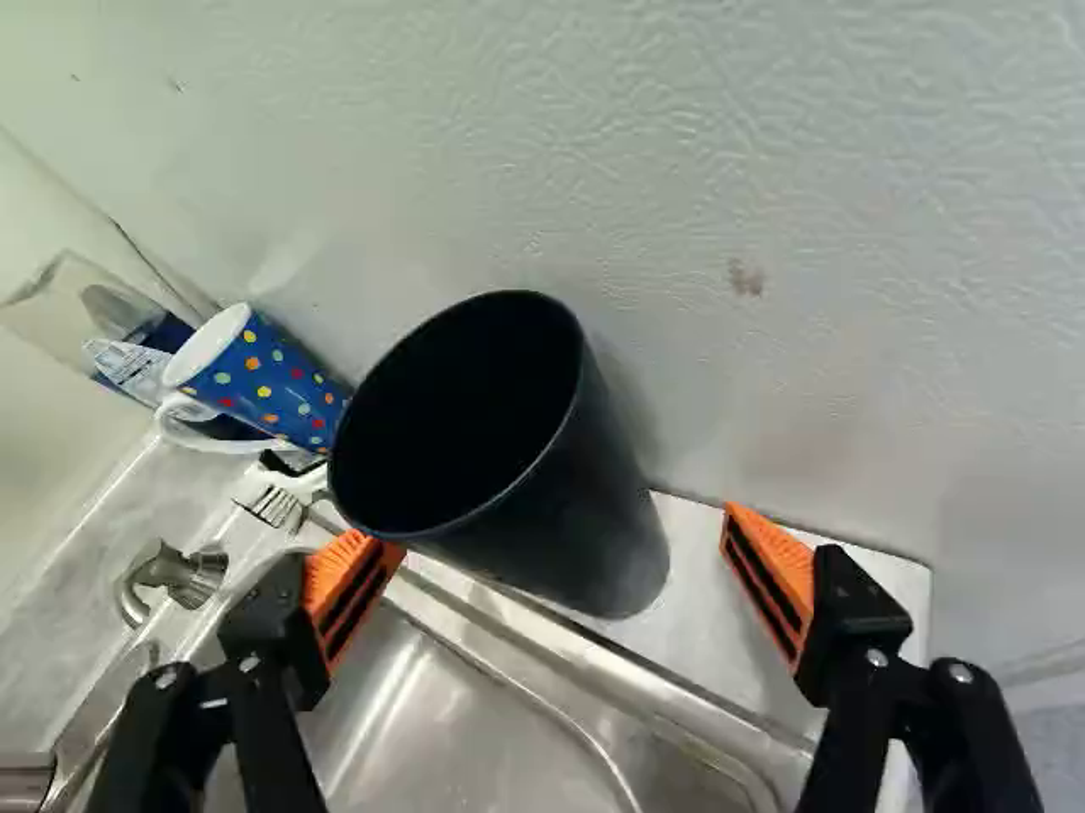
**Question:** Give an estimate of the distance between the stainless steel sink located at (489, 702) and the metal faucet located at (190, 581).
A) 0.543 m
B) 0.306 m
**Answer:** B

